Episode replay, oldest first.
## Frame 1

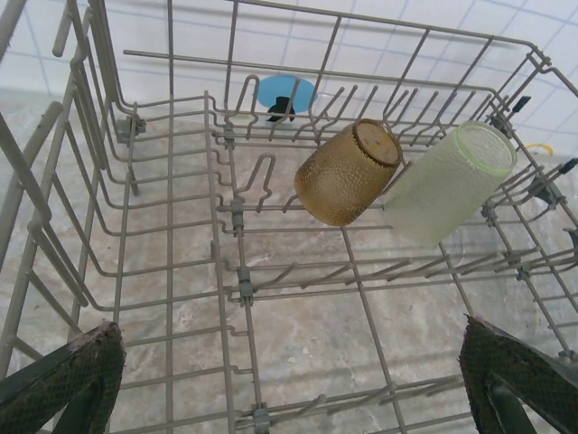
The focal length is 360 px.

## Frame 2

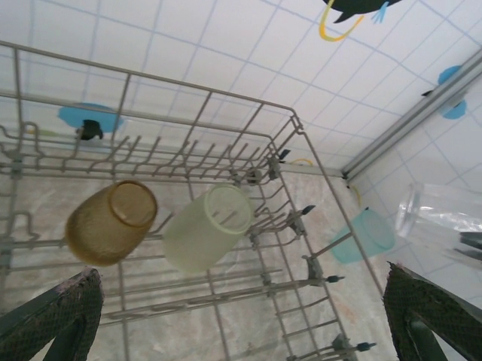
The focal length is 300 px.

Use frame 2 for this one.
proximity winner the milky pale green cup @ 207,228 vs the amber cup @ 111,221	amber cup
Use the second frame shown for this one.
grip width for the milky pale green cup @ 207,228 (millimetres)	68
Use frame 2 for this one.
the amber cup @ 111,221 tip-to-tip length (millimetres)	94
